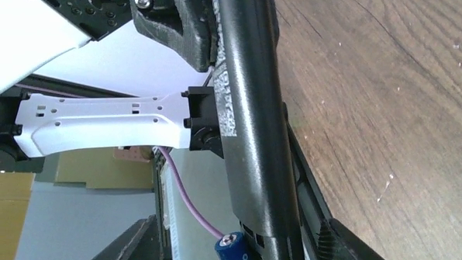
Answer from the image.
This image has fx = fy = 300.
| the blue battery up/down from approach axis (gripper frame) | 3 millimeters down |
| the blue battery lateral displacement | 4 millimeters to the left |
